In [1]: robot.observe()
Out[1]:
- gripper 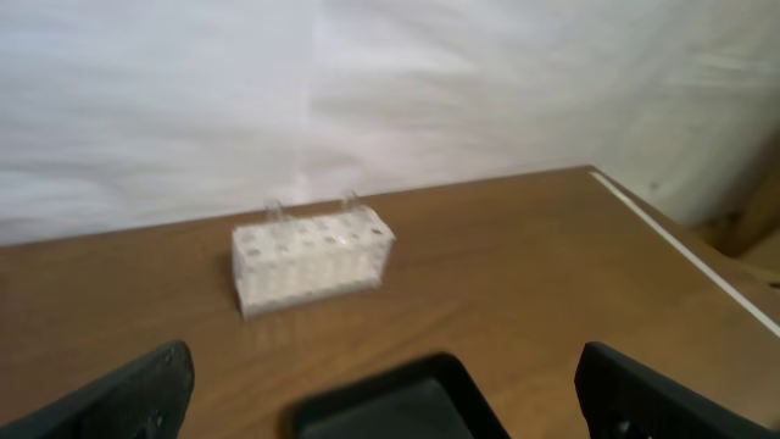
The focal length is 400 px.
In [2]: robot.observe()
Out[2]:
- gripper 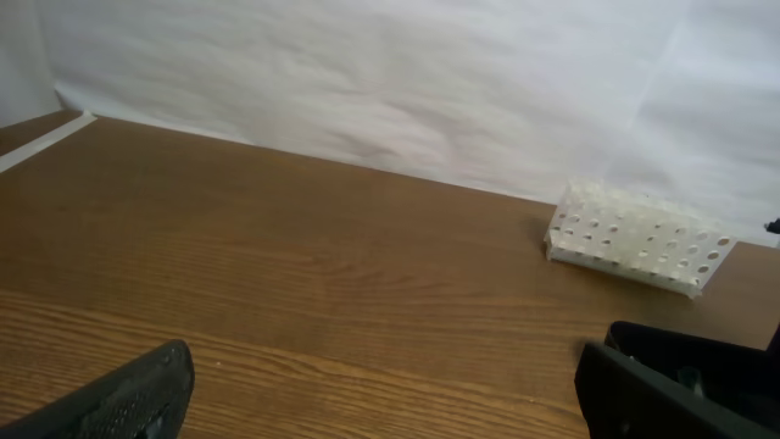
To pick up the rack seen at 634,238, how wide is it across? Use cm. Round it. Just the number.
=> 10
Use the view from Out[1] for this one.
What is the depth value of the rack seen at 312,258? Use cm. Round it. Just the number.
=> 45
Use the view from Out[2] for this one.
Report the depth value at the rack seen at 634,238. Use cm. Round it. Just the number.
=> 45
